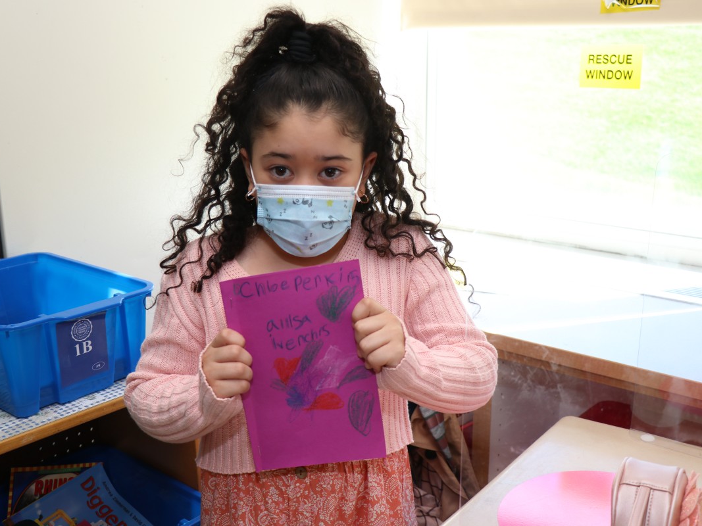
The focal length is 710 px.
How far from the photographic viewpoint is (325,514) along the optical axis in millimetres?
1085

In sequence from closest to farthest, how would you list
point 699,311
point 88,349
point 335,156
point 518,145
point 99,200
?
point 335,156 < point 699,311 < point 88,349 < point 99,200 < point 518,145

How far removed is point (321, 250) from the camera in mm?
1089

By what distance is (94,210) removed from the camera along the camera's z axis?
1.91 metres

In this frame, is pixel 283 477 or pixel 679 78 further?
pixel 679 78

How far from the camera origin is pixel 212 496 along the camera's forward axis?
114cm

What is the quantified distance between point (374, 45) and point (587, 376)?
1.57 m

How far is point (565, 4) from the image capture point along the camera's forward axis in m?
2.03

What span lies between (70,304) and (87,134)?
0.47 m

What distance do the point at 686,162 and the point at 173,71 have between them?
55.6 inches

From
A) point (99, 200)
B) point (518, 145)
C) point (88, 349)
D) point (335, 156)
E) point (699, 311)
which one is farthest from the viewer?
point (518, 145)

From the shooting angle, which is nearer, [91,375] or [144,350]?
[144,350]

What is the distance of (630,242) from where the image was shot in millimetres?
1663

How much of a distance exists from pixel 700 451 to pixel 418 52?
1.81 metres

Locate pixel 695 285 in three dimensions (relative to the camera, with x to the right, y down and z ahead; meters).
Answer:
(0.61, 0.04, 1.27)

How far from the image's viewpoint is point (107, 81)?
6.18ft

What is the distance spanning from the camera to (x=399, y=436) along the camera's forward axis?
1136 millimetres

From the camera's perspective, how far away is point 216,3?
2095mm

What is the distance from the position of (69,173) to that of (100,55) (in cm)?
32

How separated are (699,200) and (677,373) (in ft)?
1.12

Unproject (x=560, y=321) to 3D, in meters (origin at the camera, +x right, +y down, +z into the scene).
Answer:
(0.50, 0.14, 1.69)

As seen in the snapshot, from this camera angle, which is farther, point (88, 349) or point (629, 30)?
point (629, 30)

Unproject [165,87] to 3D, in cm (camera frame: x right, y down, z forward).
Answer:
(-53, -50, 202)
